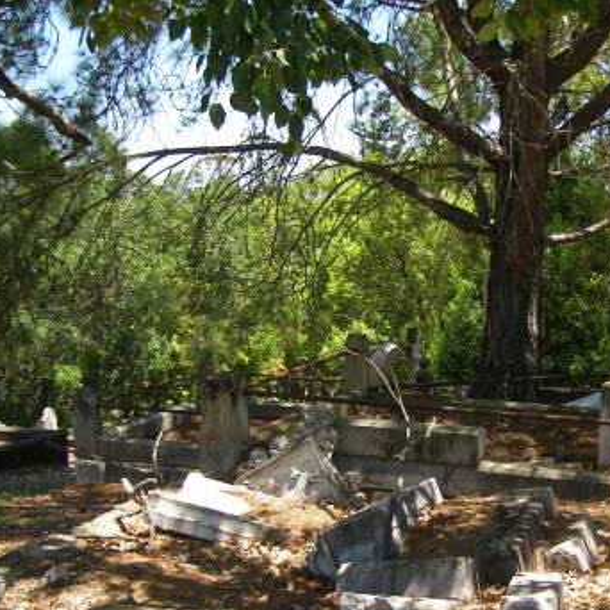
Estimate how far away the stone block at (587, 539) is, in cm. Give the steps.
Edges: (569, 525), (597, 562)
True size ≈ 32.8 cm
Apparent size = √((597 − 569)² + (562 − 525)²) = 46 px
Focal length ≈ 1000 px
Depth = focal length × true size ÷ apparent size = 1000 × 32.8 ÷ 46 = 713.0 cm
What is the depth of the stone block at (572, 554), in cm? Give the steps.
Edges: (545, 557), (591, 557)
True size ≈ 30.4 cm
Apparent size = 591 − 545 = 46 px
Depth = focal length × true size ÷ apparent size = 1000 × 30.4 ÷ 46 = 660.9 cm
